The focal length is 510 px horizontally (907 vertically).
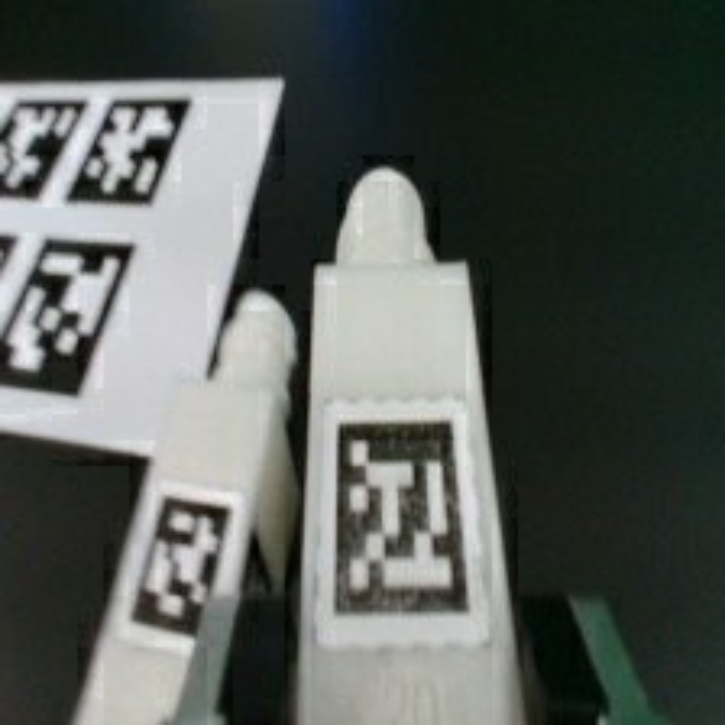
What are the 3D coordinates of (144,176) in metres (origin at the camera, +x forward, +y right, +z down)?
(0.239, -0.104, -0.047)

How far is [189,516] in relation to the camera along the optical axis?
0.129 m

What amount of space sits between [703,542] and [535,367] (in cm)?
5.4

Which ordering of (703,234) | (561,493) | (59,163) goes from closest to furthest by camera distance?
(561,493) < (703,234) < (59,163)

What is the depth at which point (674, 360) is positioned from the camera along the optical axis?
0.544ft

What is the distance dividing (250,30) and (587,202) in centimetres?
18.3

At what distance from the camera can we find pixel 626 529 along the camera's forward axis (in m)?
0.146

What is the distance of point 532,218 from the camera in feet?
0.649

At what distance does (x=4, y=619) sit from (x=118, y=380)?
0.183 feet

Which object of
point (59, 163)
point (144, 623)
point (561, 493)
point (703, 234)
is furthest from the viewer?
point (59, 163)

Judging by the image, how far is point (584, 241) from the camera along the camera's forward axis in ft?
0.623

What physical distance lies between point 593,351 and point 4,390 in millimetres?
215

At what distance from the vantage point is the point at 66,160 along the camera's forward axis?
0.251 metres

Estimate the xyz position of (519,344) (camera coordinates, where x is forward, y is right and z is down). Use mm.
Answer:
(175, 52, -2)

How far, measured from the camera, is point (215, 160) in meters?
0.237

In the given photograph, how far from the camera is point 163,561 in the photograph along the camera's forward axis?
0.125 metres

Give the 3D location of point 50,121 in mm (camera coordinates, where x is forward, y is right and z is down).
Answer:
(267, -165, -69)

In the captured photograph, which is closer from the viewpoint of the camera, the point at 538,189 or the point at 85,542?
the point at 85,542

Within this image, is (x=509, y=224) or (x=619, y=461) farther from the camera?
(x=509, y=224)

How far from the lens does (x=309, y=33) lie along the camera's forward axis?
0.891 ft

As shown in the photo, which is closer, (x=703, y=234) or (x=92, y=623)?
(x=92, y=623)

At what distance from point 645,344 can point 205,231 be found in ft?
0.557
